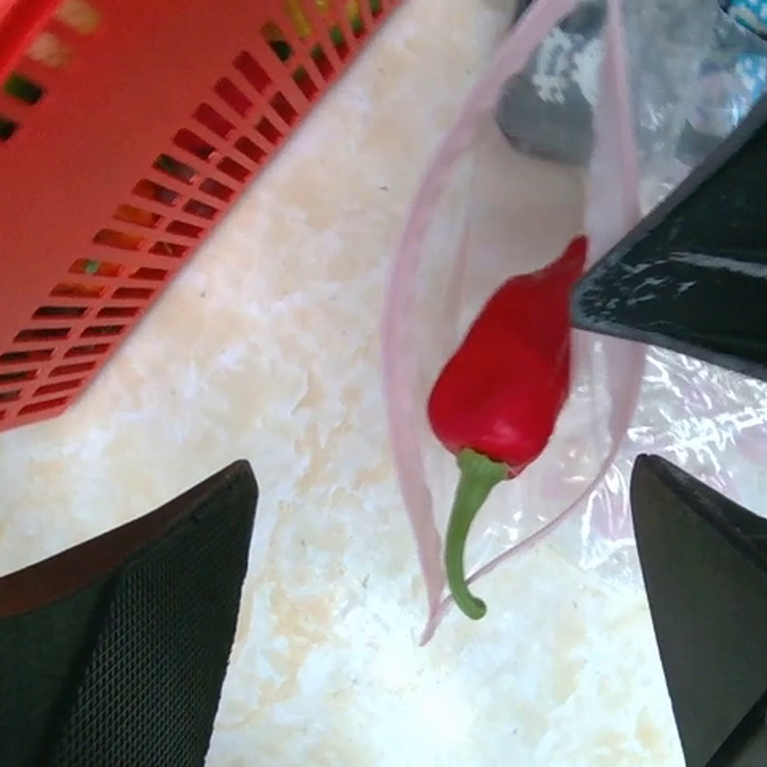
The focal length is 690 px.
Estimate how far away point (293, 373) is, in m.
0.420
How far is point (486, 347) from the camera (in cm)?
24.0
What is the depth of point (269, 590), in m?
0.423
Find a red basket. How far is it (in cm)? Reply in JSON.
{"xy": [53, 214], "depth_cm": 28.3}
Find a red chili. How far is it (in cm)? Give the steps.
Location: (499, 392)
Edges: (431, 390), (549, 436)
Size in the image = √((549 - 431)² + (436 - 390)²) = 127 px
True size ≈ 4.3 cm
Distance = focal length × true size / size in the image = 690 × 4.3 / 127 = 23.4 cm
